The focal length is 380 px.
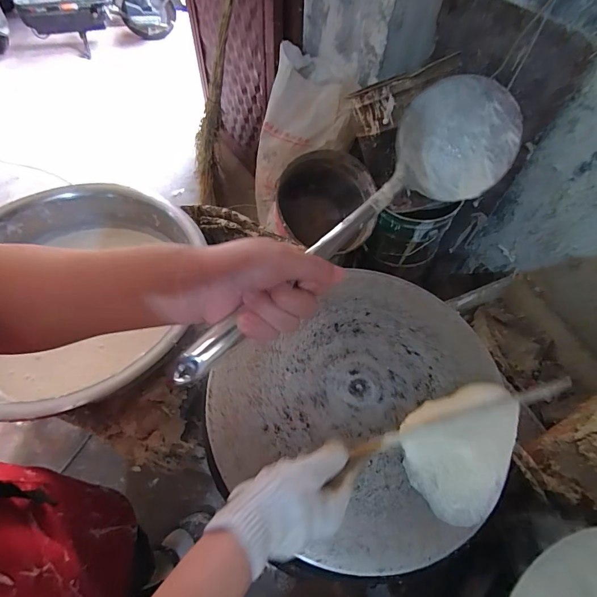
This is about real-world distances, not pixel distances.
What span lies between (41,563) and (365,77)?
52.20 inches

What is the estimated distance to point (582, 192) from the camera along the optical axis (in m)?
1.040

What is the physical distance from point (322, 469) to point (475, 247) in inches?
52.16

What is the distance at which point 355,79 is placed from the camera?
121.1 cm

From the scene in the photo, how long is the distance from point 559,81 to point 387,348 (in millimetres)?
920

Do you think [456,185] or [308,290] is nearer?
[308,290]

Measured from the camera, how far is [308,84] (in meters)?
1.273

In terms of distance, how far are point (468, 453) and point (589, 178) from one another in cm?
94.8

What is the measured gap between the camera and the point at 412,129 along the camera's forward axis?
319 millimetres

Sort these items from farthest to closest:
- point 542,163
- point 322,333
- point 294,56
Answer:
point 294,56 > point 542,163 > point 322,333

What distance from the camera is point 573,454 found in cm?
69.1

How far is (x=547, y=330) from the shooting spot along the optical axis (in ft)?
4.281

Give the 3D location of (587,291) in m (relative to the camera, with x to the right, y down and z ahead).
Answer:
(0.902, -0.022, 1.183)

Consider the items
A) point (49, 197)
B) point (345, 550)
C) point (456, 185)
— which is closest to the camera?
point (456, 185)

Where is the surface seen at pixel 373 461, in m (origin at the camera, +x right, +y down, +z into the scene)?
(0.087, 0.190, 0.441)

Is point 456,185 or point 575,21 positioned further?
point 575,21

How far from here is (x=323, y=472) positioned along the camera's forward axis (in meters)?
0.360

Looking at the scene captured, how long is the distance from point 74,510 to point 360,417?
0.441 metres

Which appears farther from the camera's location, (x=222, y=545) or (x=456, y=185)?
(x=456, y=185)

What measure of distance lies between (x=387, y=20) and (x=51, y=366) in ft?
3.829

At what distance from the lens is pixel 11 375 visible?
2.267 feet

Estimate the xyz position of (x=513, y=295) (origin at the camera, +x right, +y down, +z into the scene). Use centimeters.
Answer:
(79.0, -0.9, 138.8)

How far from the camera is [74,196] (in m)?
0.819
